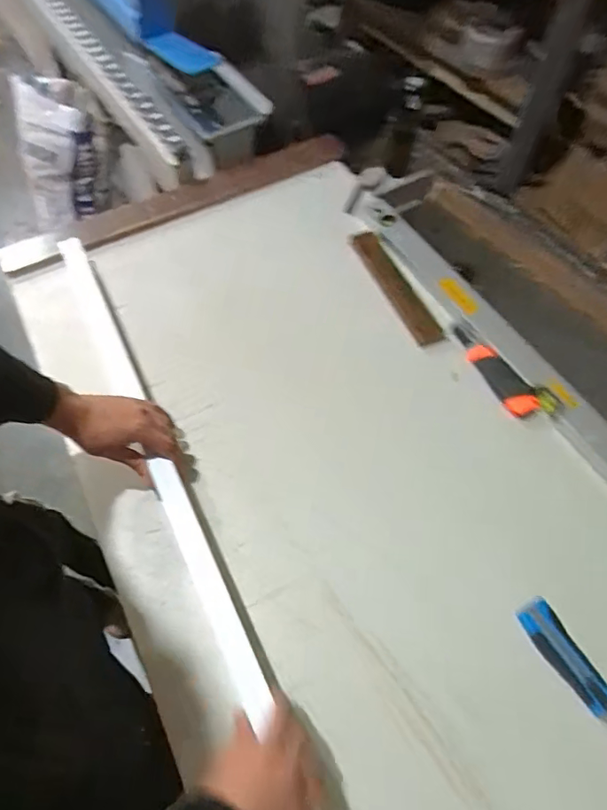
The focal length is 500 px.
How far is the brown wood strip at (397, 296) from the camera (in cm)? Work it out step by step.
Edge pixels: (357, 233), (435, 345)
Real size across the line of sight ≈ 22.2 cm
Size in the image = sqrt((435 - 357)^2 + (345 - 233)^2) = 136 px
Distance from the camera = focal length * real size / size in the image = 500 * 22.2 / 136 = 81.6 cm
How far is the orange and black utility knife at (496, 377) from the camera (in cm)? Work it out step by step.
Edge pixels: (452, 329), (537, 413)
Real size across the line of sight ≈ 17.5 cm
Size in the image = sqrt((537 - 452)^2 + (413 - 329)^2) = 120 px
Distance from the camera = focal length * real size / size in the image = 500 * 17.5 / 120 = 72.9 cm
